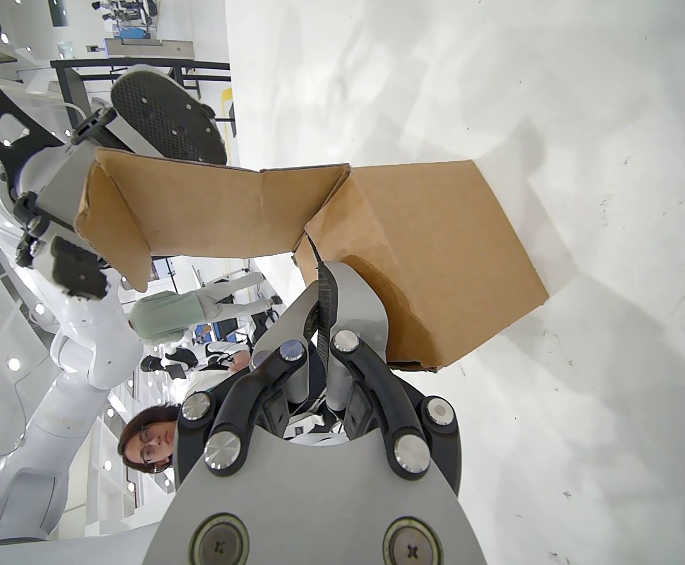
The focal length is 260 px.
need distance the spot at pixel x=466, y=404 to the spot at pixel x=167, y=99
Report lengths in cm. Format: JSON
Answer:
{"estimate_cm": 25.9}
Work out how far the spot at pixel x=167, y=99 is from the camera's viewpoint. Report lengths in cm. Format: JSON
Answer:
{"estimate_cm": 12.5}
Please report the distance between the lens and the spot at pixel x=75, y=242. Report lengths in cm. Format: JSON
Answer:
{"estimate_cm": 14.4}
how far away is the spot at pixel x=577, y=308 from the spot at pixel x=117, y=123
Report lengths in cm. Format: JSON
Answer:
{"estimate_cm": 24.1}
